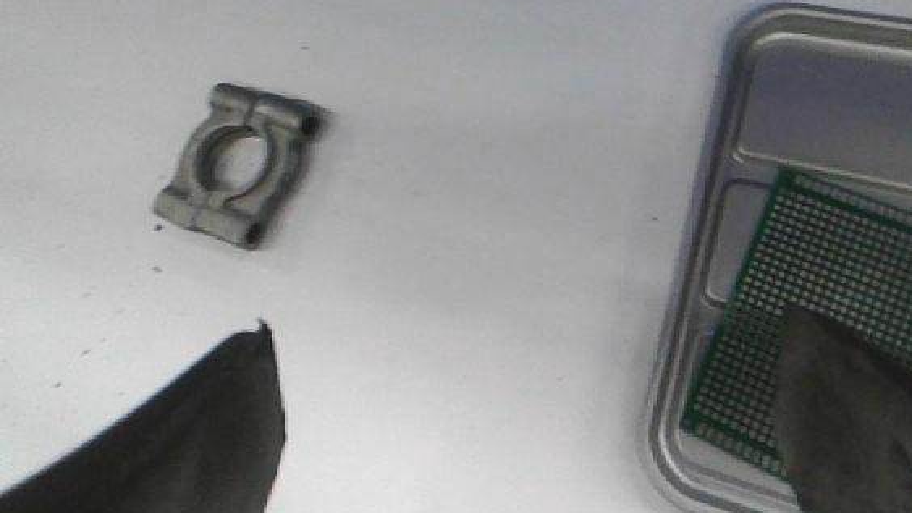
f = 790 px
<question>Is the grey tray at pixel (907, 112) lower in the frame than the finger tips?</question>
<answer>No.</answer>
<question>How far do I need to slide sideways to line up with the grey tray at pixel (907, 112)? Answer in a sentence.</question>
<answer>The left-right offset of the grey tray at pixel (907, 112) with respect to the end effector is 4.4 in to the right.</answer>
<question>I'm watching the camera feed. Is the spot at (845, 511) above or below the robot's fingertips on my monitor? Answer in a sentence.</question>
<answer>In the frame, the spot at (845, 511) is below the robot's fingertips.</answer>
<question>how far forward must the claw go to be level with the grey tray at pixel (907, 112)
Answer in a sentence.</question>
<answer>The approach-axis offset between the TCP and the grey tray at pixel (907, 112) is 5.0 in.</answer>
